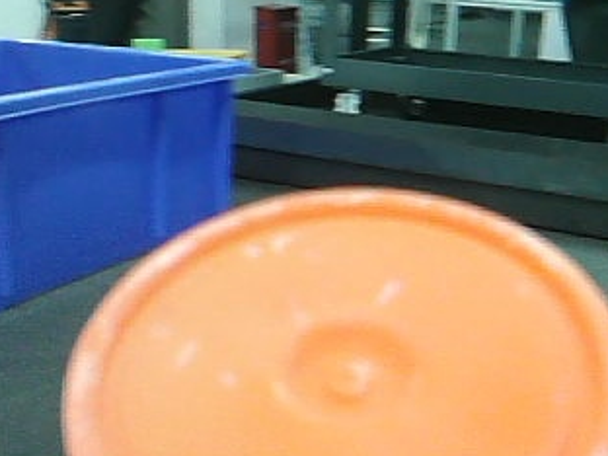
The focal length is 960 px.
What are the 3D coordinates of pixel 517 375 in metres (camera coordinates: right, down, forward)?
(0.017, 0.012, 0.077)

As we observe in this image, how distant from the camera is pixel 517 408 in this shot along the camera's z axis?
7.4cm

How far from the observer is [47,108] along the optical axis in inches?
29.86

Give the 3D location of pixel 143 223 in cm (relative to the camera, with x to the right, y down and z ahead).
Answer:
(-15.0, -0.4, 91.1)

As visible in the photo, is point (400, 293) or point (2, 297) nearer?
point (400, 293)

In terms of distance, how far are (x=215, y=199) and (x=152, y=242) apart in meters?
0.11

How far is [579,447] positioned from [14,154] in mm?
734

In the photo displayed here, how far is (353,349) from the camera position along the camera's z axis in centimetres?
8.1

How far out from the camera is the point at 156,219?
0.93 metres

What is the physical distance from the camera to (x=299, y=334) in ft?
0.27

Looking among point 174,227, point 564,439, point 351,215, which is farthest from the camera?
point 174,227

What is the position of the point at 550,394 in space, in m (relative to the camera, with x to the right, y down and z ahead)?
(0.019, 0.013, 0.075)

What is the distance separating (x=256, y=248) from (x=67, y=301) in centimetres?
76.3

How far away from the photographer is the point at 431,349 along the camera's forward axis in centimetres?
8.0

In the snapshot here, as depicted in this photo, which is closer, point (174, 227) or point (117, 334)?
point (117, 334)

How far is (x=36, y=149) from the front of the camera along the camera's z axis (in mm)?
778

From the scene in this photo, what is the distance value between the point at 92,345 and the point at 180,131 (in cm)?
85.1

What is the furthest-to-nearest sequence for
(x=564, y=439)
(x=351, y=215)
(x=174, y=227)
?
(x=174, y=227), (x=351, y=215), (x=564, y=439)

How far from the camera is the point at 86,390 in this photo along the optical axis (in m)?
0.08

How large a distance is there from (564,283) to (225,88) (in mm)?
884

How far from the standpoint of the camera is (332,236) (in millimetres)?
90

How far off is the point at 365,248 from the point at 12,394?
619mm

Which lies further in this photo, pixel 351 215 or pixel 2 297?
pixel 2 297
